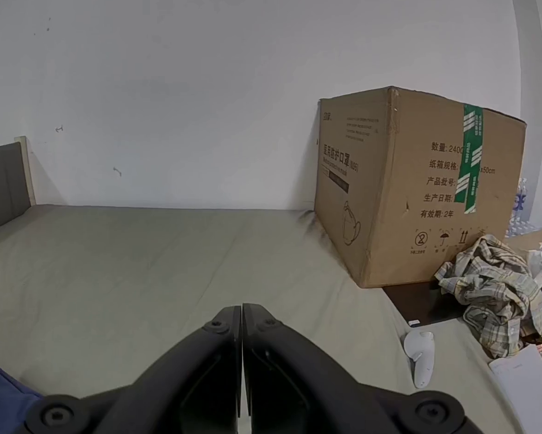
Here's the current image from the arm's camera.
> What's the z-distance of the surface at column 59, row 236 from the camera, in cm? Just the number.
77.5
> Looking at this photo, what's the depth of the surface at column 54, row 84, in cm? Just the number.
88.5
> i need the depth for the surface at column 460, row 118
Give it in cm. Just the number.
51.3
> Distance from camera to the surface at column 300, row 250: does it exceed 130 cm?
no
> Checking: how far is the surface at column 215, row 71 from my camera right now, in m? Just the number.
0.964
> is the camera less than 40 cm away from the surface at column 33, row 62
no
